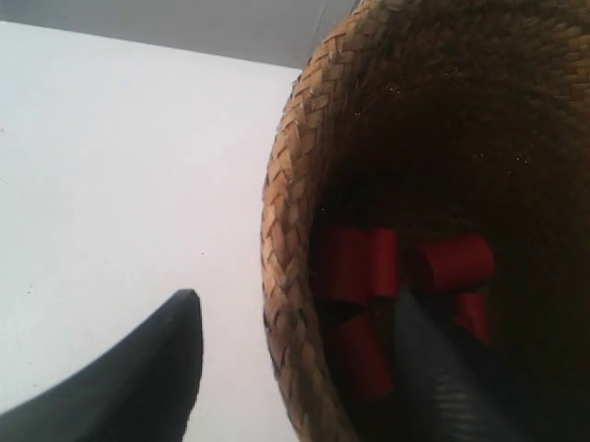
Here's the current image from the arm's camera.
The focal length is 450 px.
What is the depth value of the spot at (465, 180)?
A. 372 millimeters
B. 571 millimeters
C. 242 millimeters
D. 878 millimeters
A. 372 millimeters

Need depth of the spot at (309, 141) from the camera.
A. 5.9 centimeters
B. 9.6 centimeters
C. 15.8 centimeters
C. 15.8 centimeters

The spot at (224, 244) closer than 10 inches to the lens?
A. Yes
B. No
B. No

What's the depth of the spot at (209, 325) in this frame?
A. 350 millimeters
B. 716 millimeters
A. 350 millimeters

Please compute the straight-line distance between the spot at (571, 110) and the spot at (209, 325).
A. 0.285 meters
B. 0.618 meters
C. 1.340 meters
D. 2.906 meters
A. 0.285 meters

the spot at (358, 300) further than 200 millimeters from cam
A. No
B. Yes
B. Yes

